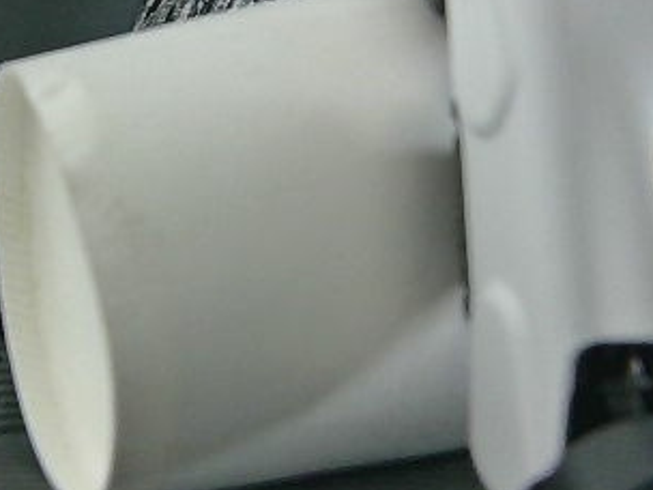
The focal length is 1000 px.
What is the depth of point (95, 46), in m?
0.108
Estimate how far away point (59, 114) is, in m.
0.099
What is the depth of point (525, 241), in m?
0.082
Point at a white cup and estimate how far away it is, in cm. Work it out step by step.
Location: (224, 190)
Endpoints: (197, 20), (276, 478)
Span in the image = √((276 - 197)² + (478 - 20)²) = 465 px
Actual span ≈ 4.8 cm
Depth = focal length × actual span / span in the image = 1000 × 4.8 / 465 = 10.3 cm
